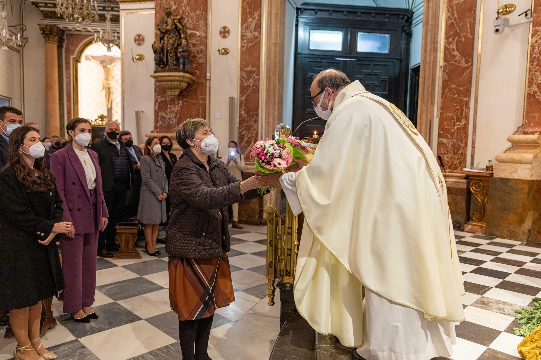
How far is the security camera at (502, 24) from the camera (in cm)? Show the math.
Opposite edges: (500, 17), (500, 33)
Actual size: about 27.6 cm
Apparent size = 33 - 17 = 16 px
Focal length: about 390 px
Distance from the camera = focal length * actual size / apparent size = 390 * 27.6 / 16 = 672.8 cm
